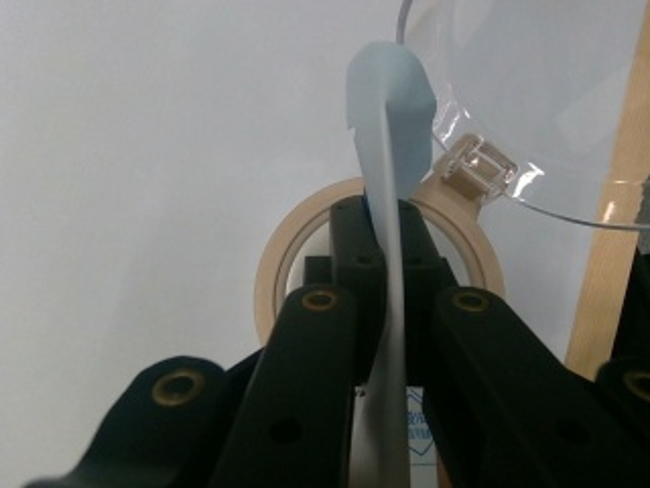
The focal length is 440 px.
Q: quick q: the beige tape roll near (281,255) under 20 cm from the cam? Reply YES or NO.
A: YES
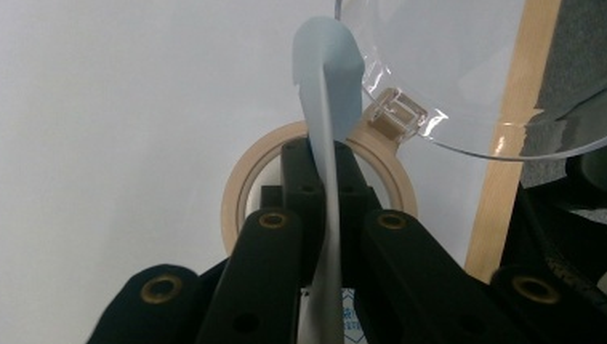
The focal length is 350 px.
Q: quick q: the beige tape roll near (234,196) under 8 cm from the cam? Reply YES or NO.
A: NO
